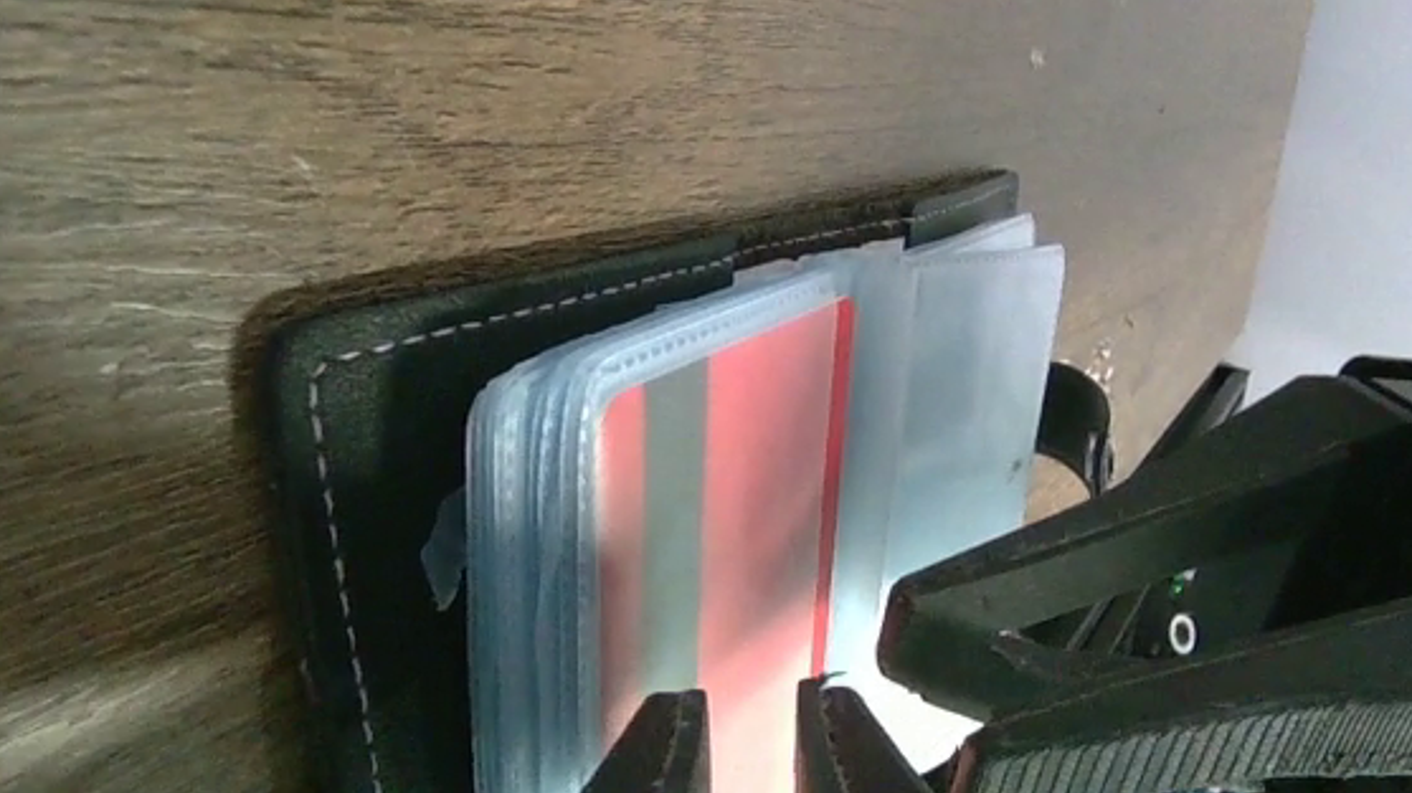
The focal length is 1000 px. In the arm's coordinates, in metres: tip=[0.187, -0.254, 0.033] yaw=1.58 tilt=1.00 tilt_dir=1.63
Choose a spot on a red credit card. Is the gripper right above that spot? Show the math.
Red credit card: at (718, 452)
Spot straight below the gripper: (635, 694)
Error right in the image ≈ 0.017 m
Error up in the image ≈ 0.021 m
Image right, in the arm's axes = (cos(yaw), sin(yaw)) = (cos(1.58), sin(1.58)) = (-0.009, 1.000)
Image up, in the arm's axes = (-sin(yaw), cos(yaw)) = (-1.000, -0.009)
Move = error right × image right + error up × image up = 0.017 × (-0.009, 1.000) + 0.021 × (-1.000, -0.009) = (-0.021, 0.017) m
Goal = tip + move = (0.187, -0.254) + (-0.021, 0.017) = (0.166, -0.237) m
Distance to move = √((-0.021)² + 0.017²) = 0.027 m
Lined up (within 0.02 m)? 0.027 ≥ 0.02, so no
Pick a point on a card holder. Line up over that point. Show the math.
Card holder: at (358, 383)
Spot straight below the gripper: (635, 694)
Error right in the image ≈ -0.020 m
Error up in the image ≈ 0.039 m
Image right, in the arm's axes = (cos(yaw), sin(yaw)) = (cos(1.58), sin(1.58)) = (-0.009, 1.000)
Image up, in the arm's axes = (-sin(yaw), cos(yaw)) = (-1.000, -0.009)
Move = error right × image right + error up × image up = -0.020 × (-0.009, 1.000) + 0.039 × (-1.000, -0.009) = (-0.039, -0.020) m
Goal = tip + move = (0.187, -0.254) + (-0.039, -0.020) = (0.148, -0.274) m
Distance to move = √((-0.039)² + (-0.020)²) = 0.044 m
Lined up before the move (within 0.02 m)? 0.044 ≥ 0.02, so no
